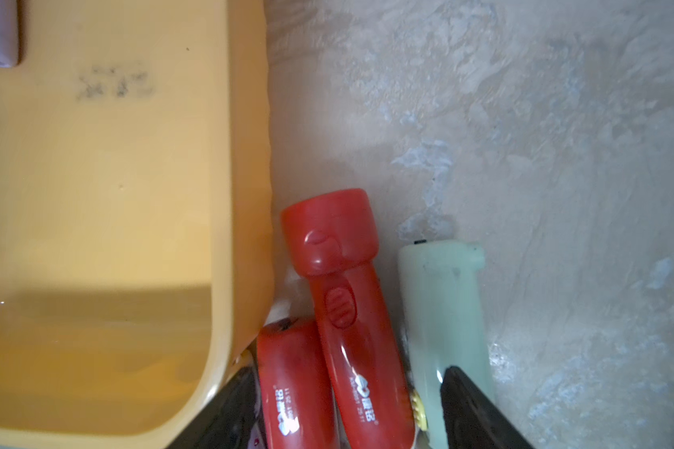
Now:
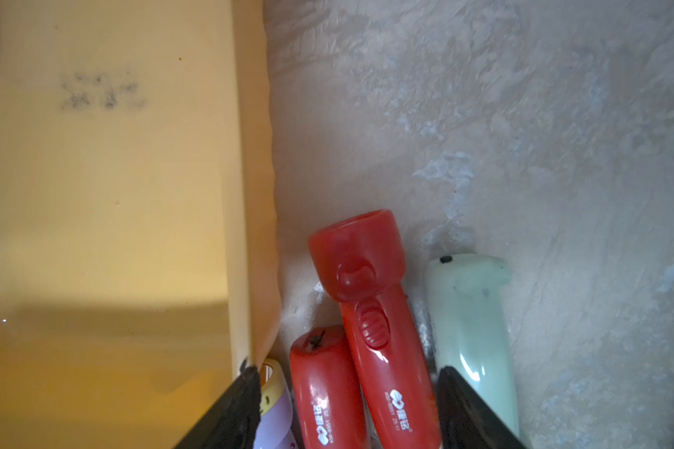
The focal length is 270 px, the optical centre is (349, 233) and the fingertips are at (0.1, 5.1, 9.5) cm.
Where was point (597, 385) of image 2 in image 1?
[589, 392]
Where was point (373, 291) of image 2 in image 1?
[340, 267]
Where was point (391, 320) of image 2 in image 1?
[359, 300]
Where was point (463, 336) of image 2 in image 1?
[432, 319]
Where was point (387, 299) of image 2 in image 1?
[355, 277]
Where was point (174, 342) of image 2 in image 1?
[155, 325]
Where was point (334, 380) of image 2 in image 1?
[300, 365]
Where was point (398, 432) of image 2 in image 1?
[363, 423]
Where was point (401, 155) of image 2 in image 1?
[381, 143]
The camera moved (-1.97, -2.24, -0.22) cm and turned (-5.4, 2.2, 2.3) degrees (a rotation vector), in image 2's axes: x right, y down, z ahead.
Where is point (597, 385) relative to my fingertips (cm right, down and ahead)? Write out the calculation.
Match in image 1: (589, 392)
Lens distortion: small
Corrected for the turn = (589, 392) rotated by (5.4, -2.2, -2.3) degrees = (566, 347)
Shift in y = 347 - 385 = -38 px
Pixels from centre = 347 - 233 = 114 px
Depth = (focal length * move down - pixels from centre * move ahead) / shift = (270 * (-2.24) - 114 * (-0.22)) / (-38) = (-604.8 - (-25.08)) / (-38) = -579.72 / (-38) = 15.3 cm
Right of the camera ≈ 14.2 cm
Down from the camera ≈ 8.1 cm
From the fingertips = (right, down, depth) - fingertips = (14.2, 8.1, 15.3) - (0.1, 5.1, 9.5) = (14.1, 3.0, 5.8) cm
Is that point where the fingertips would close? no
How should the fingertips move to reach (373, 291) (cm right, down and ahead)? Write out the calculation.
Match in image 1: (340, 267)
Lens distortion: small
Corrected for the turn = (340, 267) rotated by (5.4, -2.2, -2.3) degrees = (331, 242)
Shift in y = 242 - 291 = -49 px
Pixels from centre = 242 - 233 = 9 px
Depth = (focal length * move down - pixels from centre * move ahead) / shift = (270 * (-2.24) - 9 * (-0.22)) / (-49) = (-604.8 - (-1.98)) / (-49) = -602.82 / (-49) = 12.3 cm
Right of the camera = (x - centre x) * depth / focal length = (373 - 349) * 12.3 / 270 = 1.1 cm
Down from the camera = (y - centre y) * depth / focal length = (291 - 233) * 12.3 / 270 = 2.6 cm
From the fingertips = (right, down, depth) - fingertips = (1.1, 2.6, 12.3) - (0.1, 5.1, 9.5) = (1.0, -2.5, 2.8) cm
Is that point where the fingertips would close? no
